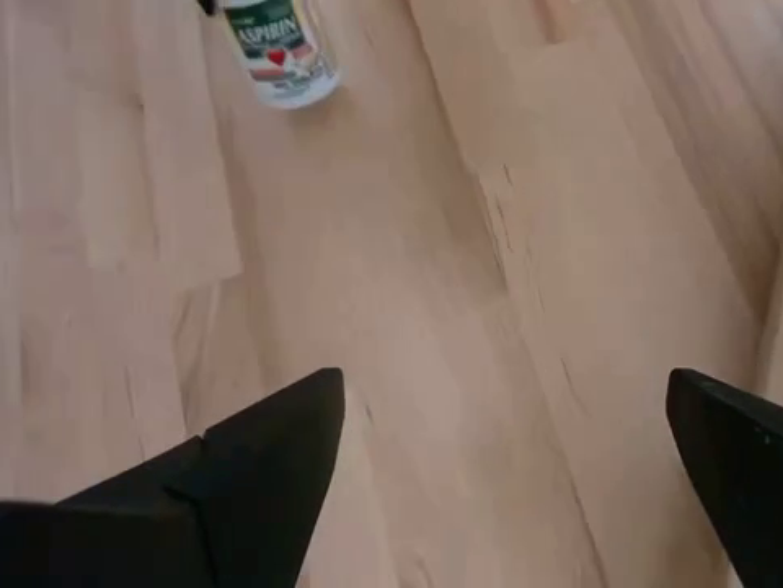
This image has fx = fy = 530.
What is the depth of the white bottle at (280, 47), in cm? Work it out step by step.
Physical size ≈ 4.4 cm
Edge pixels: (242, 61), (322, 32)
Size in pixels = √((322 − 242)² + (61 − 32)²) = 85 px
Depth = focal length × physical size ÷ size in pixels = 530 × 4.4 ÷ 85 = 27.4 cm
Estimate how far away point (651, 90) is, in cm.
29.9
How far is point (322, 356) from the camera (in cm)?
27.8
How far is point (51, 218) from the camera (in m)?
0.324
